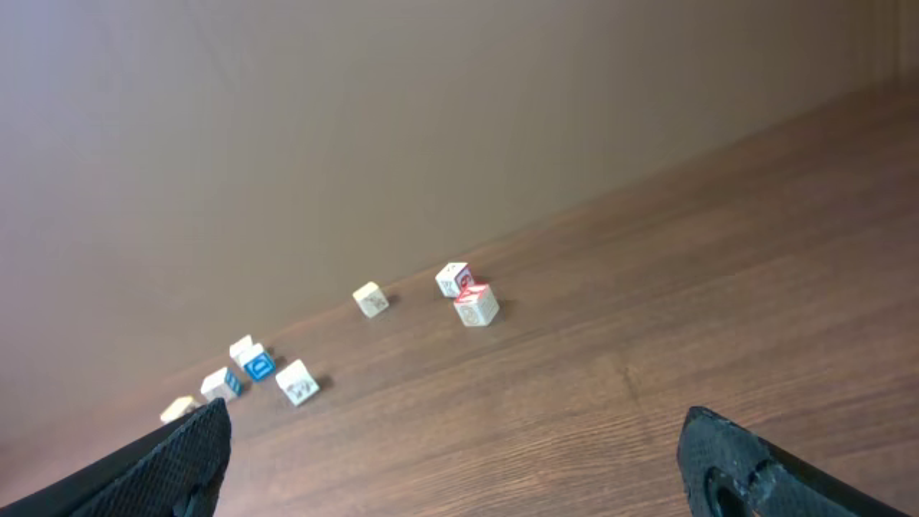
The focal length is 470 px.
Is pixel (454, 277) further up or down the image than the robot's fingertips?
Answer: up
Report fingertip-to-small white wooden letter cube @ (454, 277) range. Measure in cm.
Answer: 42.8 cm
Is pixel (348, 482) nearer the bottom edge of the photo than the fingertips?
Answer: yes
